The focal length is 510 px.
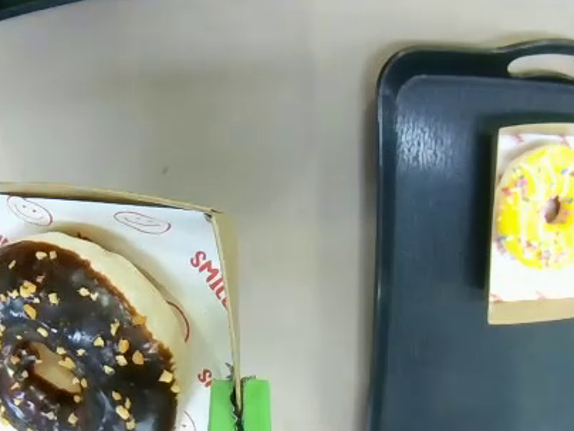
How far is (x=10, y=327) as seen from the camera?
13.7cm

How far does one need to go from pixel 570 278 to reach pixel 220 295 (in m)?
0.349

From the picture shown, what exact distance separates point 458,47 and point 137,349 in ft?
1.019

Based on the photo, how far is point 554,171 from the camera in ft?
1.075

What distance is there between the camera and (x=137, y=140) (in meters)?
0.356

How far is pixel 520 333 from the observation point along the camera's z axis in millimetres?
406

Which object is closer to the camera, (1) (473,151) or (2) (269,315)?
(1) (473,151)

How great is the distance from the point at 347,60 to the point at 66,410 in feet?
0.938

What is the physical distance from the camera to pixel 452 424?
0.430 metres

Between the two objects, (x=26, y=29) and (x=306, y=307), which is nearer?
(x=26, y=29)

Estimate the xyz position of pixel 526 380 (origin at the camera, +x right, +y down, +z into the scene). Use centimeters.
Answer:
(22.2, 14.3, 42.0)

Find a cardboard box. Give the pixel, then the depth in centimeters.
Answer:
[218, 293], 14.1 centimeters

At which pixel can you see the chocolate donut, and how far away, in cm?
(70, 354), 13.7 cm

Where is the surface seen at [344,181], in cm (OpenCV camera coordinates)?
(4.2, -2.5, 37.0)

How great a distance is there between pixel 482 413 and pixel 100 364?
399 millimetres

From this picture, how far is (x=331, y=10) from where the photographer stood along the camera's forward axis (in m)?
0.337

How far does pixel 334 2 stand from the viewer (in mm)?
335

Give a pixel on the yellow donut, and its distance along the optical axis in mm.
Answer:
[550, 205], 333 mm

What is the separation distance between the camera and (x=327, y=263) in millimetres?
387
